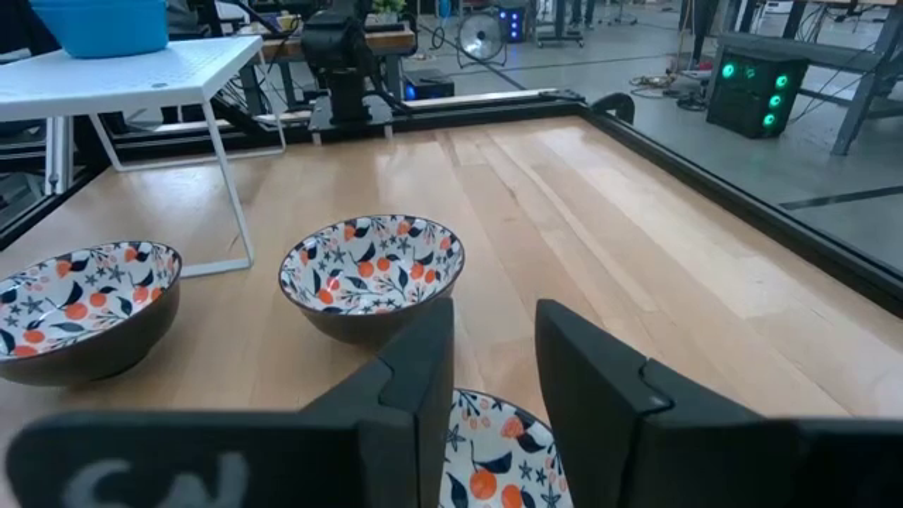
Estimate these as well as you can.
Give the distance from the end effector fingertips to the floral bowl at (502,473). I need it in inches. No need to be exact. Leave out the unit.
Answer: 4
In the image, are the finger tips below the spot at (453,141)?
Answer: yes
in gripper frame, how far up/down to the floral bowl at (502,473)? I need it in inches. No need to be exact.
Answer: down by 4
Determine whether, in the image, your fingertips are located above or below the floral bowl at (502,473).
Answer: above
